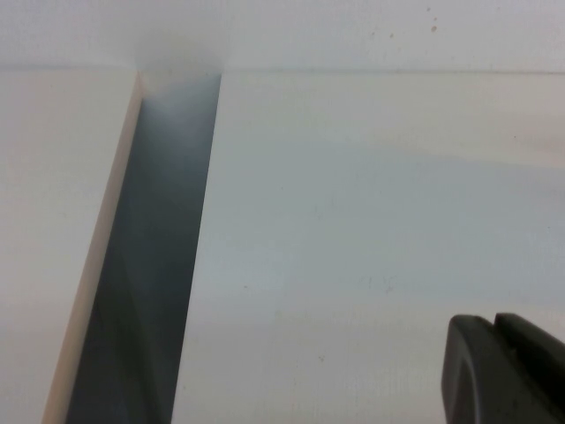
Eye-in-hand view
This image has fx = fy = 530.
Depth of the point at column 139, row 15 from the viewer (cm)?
55.5 cm
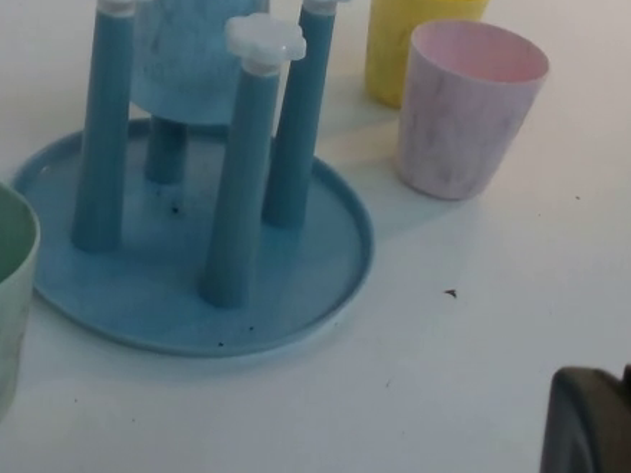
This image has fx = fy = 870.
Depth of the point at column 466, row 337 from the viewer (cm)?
42.9 cm
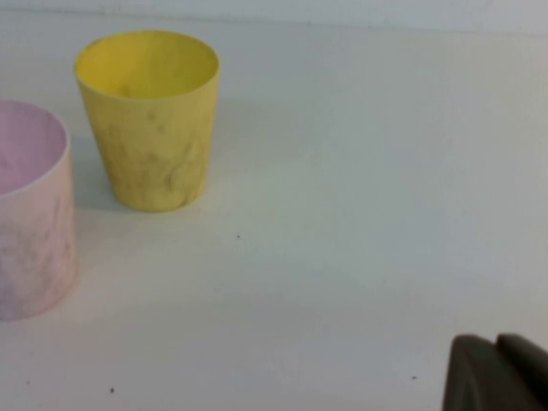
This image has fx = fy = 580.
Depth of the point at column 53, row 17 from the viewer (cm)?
55.3 cm
